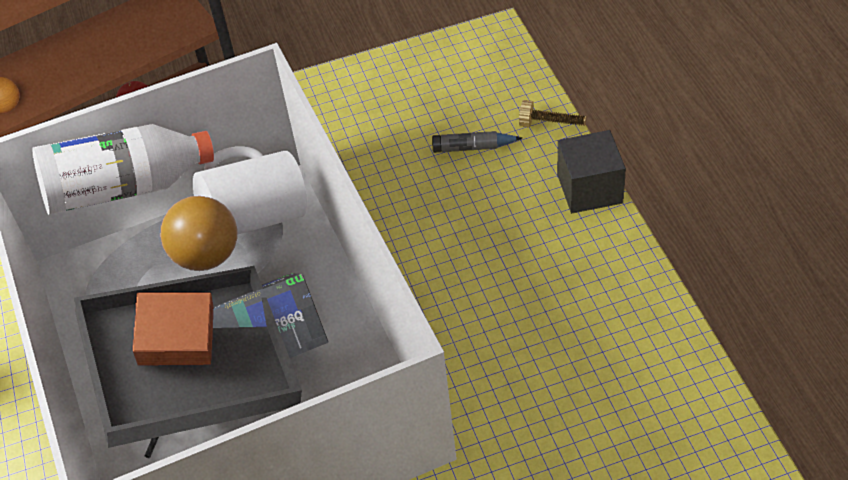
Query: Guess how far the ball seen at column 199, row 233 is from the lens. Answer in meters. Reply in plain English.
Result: Its depth is about 1.05 m.
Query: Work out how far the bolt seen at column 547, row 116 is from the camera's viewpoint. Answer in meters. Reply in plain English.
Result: 1.31 m, roughly.
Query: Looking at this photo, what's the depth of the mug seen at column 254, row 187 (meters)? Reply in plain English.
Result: The mug seen at column 254, row 187 sits about 1.12 m away.
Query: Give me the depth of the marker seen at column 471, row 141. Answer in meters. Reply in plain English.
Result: Roughly 1.29 m.
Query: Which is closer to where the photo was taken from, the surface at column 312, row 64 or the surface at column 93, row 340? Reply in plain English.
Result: The surface at column 93, row 340 is closer to the camera.
